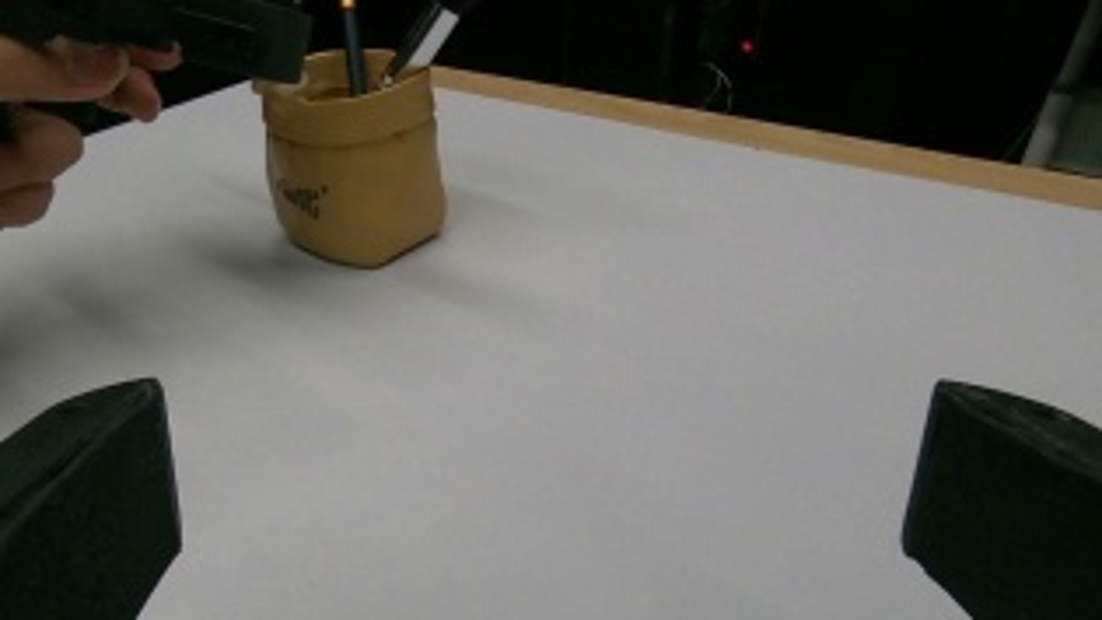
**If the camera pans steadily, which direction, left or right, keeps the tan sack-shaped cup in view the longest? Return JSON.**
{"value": "left"}

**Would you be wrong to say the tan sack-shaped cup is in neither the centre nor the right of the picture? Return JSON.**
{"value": "no"}

